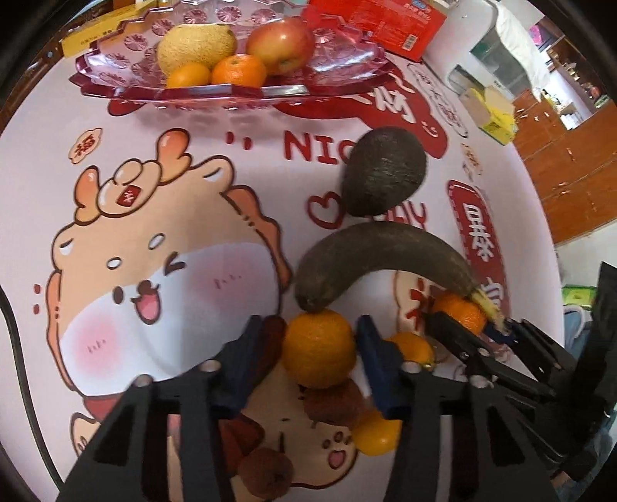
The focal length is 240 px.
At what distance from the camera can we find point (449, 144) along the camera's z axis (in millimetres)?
256

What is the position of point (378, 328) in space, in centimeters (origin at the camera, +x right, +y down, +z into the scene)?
(4.8, 4.4, 15.0)

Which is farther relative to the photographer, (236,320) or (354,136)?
(354,136)

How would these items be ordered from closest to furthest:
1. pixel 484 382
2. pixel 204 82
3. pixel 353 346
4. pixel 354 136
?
pixel 484 382 → pixel 353 346 → pixel 204 82 → pixel 354 136

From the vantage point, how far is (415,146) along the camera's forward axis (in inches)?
5.47

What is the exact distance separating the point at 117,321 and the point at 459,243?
0.284 m

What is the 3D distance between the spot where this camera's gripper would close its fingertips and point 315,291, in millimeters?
33

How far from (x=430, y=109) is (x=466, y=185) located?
145 millimetres

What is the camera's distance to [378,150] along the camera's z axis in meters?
0.133

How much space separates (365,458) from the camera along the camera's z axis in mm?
122

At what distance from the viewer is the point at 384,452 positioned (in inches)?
4.09

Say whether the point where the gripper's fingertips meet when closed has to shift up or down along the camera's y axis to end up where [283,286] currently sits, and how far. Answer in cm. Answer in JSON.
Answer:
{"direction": "up", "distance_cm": 2.0}

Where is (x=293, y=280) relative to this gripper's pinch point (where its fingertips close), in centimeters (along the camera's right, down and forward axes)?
(-0.8, -2.4, 1.0)

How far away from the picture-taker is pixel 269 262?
139mm

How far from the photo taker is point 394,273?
165 mm

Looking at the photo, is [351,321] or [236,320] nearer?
[236,320]

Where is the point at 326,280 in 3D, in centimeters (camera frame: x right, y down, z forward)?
(0.9, 0.9, 10.9)

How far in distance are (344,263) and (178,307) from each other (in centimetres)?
9.3

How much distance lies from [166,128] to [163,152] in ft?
0.086

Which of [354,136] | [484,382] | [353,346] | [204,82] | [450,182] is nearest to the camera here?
[484,382]

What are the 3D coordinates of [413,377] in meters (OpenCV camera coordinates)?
(0.036, 0.039, 0.068)

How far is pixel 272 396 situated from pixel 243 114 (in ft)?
0.671

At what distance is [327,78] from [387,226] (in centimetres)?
15.1

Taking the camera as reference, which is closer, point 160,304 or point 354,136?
point 160,304

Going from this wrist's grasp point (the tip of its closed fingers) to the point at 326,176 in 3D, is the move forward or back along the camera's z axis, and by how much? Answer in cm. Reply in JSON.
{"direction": "forward", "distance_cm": 3.8}

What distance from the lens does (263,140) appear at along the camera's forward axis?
0.162 m

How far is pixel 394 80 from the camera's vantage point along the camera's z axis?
26.7 cm
